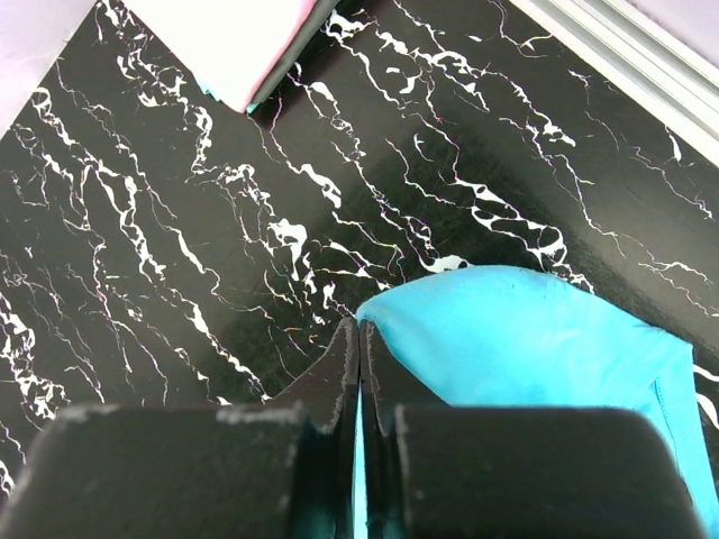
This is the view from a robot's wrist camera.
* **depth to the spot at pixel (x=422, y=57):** 359mm.
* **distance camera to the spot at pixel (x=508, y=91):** 337mm.
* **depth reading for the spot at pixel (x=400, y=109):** 364mm.
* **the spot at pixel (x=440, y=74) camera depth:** 354mm.
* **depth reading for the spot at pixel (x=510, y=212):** 335mm.
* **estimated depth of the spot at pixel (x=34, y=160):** 495mm.
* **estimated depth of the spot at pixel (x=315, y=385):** 91mm.
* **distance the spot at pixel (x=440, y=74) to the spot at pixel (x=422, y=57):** 22mm.
